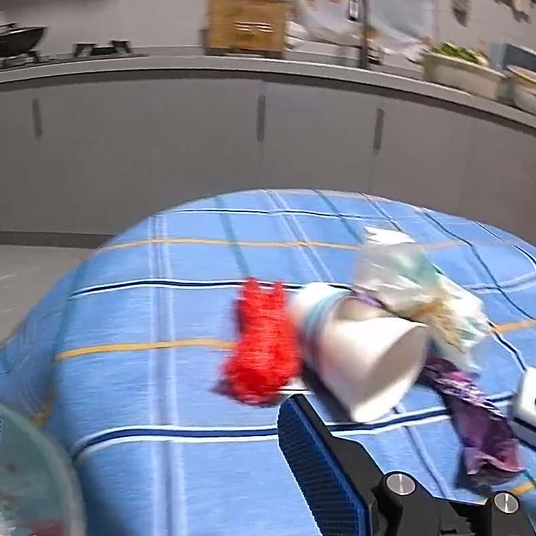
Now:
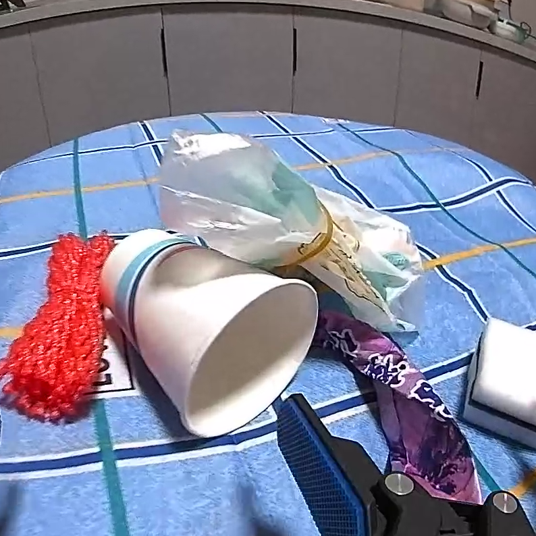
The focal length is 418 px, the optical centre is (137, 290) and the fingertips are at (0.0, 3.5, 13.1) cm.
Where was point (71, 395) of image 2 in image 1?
[275, 388]
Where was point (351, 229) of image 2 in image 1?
[446, 298]
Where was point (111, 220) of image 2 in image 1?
[266, 270]
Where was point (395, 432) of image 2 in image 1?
[465, 431]
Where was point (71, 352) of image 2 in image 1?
[278, 359]
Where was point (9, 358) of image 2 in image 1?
[236, 359]
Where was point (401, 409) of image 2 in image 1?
[470, 415]
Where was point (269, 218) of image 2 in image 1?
[413, 284]
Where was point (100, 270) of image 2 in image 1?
[285, 306]
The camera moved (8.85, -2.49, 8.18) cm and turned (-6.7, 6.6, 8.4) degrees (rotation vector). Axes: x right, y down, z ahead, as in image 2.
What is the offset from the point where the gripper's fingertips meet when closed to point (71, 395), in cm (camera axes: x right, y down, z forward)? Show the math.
In image 1: (275, 388)
Lens distortion: too large to triangulate
Depth by eye ≈ 16.6 cm
Right of the camera ≈ -2.7 cm
Down from the camera ≈ 4.3 cm
Offset = (right, down, depth) - fingertips = (-2.7, 4.3, 16.6) - (0.0, 3.5, 13.1) = (-2.7, 0.8, 3.5) cm
Is that point where the fingertips would close? no
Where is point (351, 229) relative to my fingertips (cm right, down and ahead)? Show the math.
In image 1: (446, 298)
Lens distortion: too large to triangulate
Depth by eye ≈ 16.6 cm
Right of the camera ≈ 9.4 cm
Down from the camera ≈ -2.7 cm
Offset = (right, down, depth) - fingertips = (9.4, -2.7, 16.6) - (0.0, 3.5, 13.1) = (9.4, -6.2, 3.5) cm
Is that point where the fingertips would close? no
